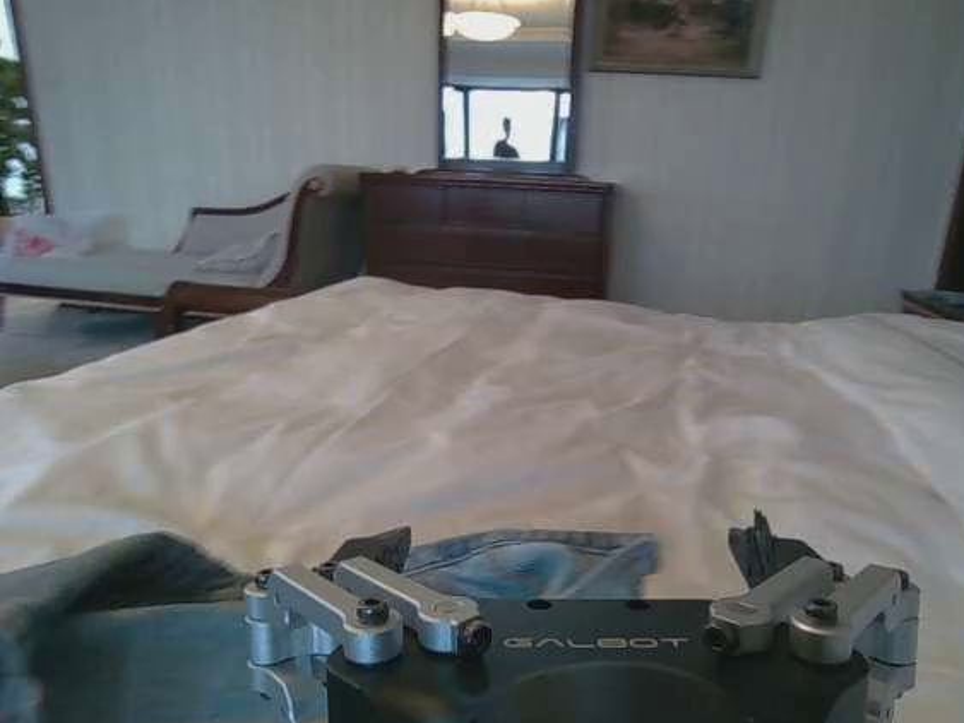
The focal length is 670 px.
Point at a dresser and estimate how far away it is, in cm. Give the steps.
Position in the image: (442, 228)
Opposite edges: (363, 227), (609, 239)
Apparent size = √((609 - 363)² + (239 - 227)²) = 246 px
Real size ≈ 114.4 cm
Depth = focal length × real size / apparent size = 670 × 114.4 / 246 = 311.6 cm
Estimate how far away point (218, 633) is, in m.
0.360
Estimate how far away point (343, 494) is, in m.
0.608
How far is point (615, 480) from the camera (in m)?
0.659
